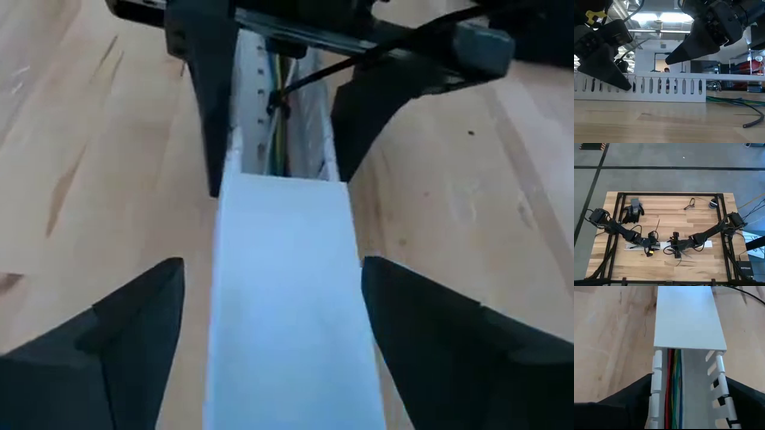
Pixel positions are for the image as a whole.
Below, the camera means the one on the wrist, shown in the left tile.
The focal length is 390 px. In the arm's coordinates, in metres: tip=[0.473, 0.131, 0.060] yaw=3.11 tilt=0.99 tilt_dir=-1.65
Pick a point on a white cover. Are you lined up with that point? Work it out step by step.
White cover: at (284, 312)
Where the gripper would land if lowered straight down: (267, 304)
Error right in the picture: about 0.005 m
Error up in the picture: about -0.003 m
Picture right, in the arm's axes = (cos(yaw), sin(yaw)) = (cos(3.11), sin(3.11)) = (-1.000, 0.032)
Picture up, in the arm's axes = (-sin(yaw), cos(yaw)) = (-0.032, -1.000)
Move = error right * picture right + error up * picture up = 0.005 * (-1.000, 0.032) + (-0.003) * (-0.032, -1.000) = (-0.005, 0.003) m
Target = tip + move = (0.473, 0.131) + (-0.005, 0.003) = (0.468, 0.134) m
Distance to move = sqrt((-0.005)^2 + 0.003^2) = 0.006 m
Lined up (within 0.02 m)? 0.006 < 0.02, so yes
